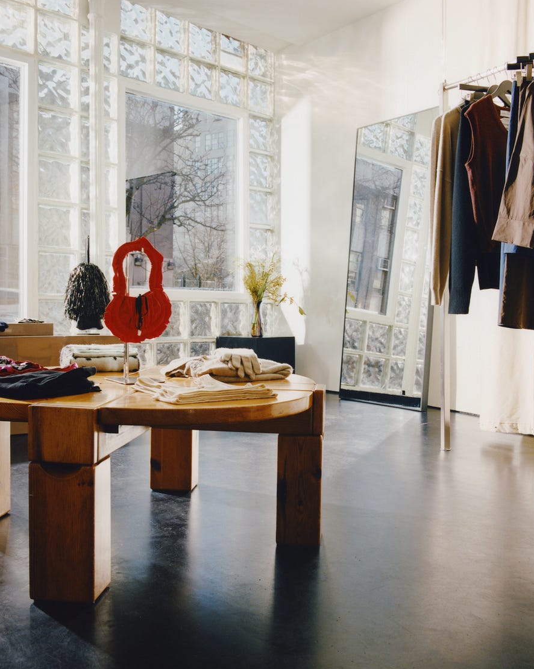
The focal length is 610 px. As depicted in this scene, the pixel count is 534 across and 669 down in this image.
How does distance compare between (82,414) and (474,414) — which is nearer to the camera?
(82,414)

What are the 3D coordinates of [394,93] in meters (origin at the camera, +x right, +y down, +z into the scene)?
(1.10, -2.08, 5.29)

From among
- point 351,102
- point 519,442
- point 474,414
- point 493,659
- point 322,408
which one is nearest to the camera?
point 493,659

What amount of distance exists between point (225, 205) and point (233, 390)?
457cm

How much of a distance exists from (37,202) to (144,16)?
1982 millimetres

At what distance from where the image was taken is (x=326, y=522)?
238 cm

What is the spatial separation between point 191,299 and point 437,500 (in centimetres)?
359

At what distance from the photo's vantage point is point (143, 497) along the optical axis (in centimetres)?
261

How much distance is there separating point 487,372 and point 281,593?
277 cm

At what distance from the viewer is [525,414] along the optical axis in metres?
3.99

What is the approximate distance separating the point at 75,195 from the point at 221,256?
1647 mm

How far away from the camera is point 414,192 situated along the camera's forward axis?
498 cm

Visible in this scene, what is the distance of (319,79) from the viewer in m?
5.97

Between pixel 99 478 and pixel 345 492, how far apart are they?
1.37 m

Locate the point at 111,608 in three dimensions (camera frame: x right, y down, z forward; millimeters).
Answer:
(-421, 743, 1658)

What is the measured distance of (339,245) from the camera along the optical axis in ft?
19.0

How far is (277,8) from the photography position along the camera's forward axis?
538 centimetres

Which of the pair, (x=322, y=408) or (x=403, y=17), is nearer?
(x=322, y=408)

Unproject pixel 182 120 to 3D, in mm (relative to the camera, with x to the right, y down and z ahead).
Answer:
(-797, -2009, 5725)

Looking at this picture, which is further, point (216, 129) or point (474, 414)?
point (216, 129)

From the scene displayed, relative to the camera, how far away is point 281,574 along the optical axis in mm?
1906

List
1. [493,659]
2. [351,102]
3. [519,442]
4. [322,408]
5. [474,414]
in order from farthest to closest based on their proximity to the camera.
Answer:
[351,102], [474,414], [519,442], [322,408], [493,659]

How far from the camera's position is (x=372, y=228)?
5323 mm
